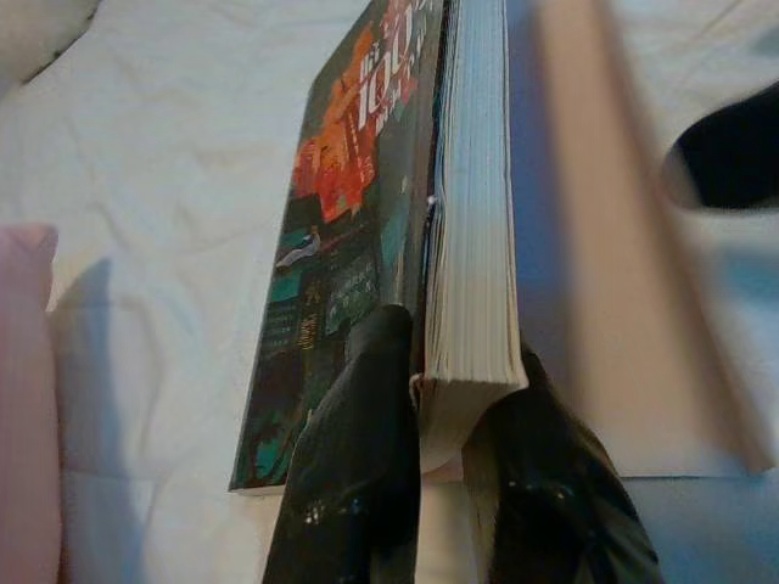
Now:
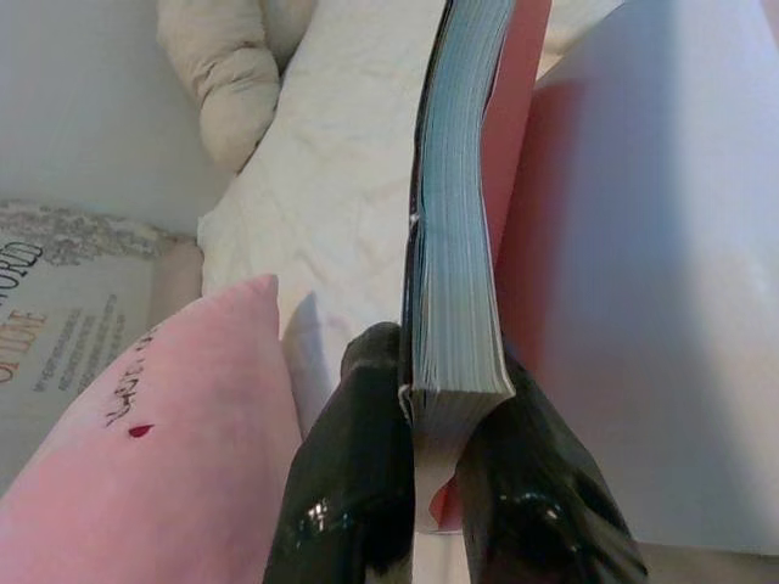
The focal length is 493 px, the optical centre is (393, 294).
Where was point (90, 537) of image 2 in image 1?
out of view
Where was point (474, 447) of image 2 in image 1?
on the gripper
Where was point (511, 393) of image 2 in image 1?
on the gripper
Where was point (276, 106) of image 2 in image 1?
[93, 16]
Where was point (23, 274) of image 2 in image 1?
out of view
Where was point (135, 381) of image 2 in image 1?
out of view
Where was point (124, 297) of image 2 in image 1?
out of view
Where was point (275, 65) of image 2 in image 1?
out of view
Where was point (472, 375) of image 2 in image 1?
moved
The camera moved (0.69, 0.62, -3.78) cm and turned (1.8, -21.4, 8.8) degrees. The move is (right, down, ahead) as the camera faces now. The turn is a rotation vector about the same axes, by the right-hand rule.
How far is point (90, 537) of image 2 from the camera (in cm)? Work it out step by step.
Match in image 1: out of view, so can't triangulate
Depth by eye ≈ 16.4 cm
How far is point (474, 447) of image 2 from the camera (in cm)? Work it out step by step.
Match in image 1: it moves with the camera, so can't triangulate
Depth by eye ≈ 6.6 cm
